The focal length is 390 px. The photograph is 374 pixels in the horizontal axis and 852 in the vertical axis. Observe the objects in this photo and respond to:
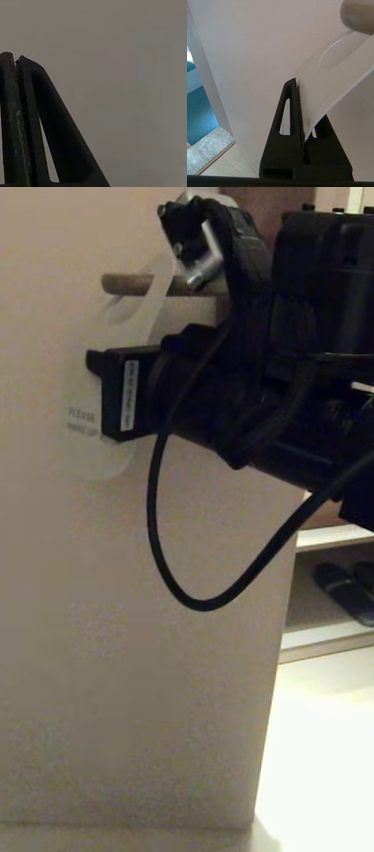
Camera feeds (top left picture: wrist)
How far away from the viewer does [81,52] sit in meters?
0.588

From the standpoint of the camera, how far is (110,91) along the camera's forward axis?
0.654 m

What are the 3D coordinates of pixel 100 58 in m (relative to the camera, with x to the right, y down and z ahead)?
(0.008, -0.051, 0.603)

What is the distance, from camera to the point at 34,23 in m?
0.533

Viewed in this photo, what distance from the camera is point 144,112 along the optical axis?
70.4 centimetres

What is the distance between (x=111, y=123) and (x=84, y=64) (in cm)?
14.7

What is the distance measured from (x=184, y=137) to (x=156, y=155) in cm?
6.2

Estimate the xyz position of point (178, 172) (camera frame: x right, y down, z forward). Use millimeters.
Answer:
(159, 157, 847)

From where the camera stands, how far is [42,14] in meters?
0.527

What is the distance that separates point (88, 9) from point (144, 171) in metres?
0.402

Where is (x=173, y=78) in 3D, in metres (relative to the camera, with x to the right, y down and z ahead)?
(0.119, -0.023, 0.665)

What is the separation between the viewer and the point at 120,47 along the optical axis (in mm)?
599

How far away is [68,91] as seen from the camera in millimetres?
633

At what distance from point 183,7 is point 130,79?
13.4 centimetres

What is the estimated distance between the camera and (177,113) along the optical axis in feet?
2.372

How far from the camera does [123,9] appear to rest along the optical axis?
55.3 centimetres
